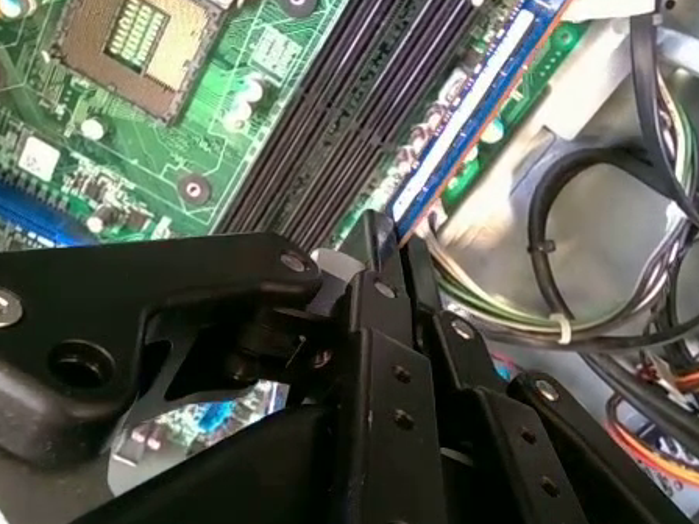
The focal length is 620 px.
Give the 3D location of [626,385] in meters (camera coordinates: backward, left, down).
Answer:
(-0.204, -0.093, 0.042)

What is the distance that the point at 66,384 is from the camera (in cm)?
6.8

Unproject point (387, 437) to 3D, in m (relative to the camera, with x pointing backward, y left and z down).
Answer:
(-0.077, -0.005, 0.022)

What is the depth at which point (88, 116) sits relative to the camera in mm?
207

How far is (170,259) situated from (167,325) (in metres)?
0.012

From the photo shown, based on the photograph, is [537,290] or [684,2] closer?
[684,2]

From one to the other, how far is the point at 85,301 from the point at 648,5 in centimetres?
15.3

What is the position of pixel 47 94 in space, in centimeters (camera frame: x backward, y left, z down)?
(-20.7, 10.1, -5.6)

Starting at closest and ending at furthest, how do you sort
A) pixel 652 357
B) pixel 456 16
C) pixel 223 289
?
pixel 223 289 → pixel 456 16 → pixel 652 357

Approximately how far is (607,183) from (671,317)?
0.177 ft

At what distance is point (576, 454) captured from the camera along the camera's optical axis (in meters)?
0.101

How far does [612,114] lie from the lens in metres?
0.214

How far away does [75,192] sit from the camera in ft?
0.733

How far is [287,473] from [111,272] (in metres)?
0.036

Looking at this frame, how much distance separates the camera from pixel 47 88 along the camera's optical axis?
205mm

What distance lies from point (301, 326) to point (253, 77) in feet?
0.387

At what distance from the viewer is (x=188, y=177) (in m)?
0.218

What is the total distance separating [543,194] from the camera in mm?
221

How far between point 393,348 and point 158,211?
0.502ft

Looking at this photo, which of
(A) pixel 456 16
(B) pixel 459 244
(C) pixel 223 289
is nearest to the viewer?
(C) pixel 223 289

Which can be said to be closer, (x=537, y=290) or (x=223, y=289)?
(x=223, y=289)

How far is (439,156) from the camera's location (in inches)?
5.84

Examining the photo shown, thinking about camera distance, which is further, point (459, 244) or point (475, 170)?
point (459, 244)
